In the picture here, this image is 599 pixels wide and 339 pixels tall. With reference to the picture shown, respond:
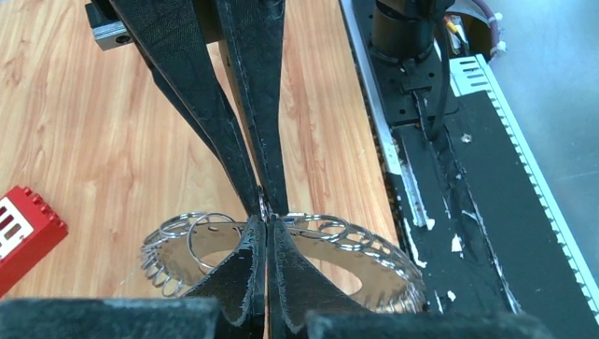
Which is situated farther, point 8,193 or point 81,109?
point 81,109

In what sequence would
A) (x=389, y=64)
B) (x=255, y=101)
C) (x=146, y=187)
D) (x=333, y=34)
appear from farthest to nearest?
1. (x=333, y=34)
2. (x=389, y=64)
3. (x=146, y=187)
4. (x=255, y=101)

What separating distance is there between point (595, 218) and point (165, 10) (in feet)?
1.257

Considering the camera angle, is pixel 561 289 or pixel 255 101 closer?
pixel 255 101

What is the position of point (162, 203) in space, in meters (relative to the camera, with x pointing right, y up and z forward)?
(-0.135, -0.033, 0.388)

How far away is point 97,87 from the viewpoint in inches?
18.64

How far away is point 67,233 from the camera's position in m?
0.380

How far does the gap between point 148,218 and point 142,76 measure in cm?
19.2

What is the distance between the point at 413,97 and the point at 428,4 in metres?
0.093

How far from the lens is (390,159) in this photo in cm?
39.4

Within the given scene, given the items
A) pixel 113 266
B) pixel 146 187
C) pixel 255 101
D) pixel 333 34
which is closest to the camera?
pixel 255 101

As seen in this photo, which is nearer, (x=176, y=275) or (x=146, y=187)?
(x=176, y=275)

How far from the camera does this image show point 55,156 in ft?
1.402

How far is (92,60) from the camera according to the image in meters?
0.498

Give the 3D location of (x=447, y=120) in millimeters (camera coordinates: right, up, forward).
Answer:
(143, 47, 404)

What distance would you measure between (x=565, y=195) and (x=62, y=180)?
0.484 metres

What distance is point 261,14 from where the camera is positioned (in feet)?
0.369

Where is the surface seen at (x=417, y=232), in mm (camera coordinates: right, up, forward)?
(102, -55, 357)

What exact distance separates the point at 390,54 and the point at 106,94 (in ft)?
1.074

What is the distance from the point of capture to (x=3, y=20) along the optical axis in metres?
0.556

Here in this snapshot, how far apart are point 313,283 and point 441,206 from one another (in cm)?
30.2

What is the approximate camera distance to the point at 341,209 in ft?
1.219

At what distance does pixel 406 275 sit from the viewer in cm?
19.3
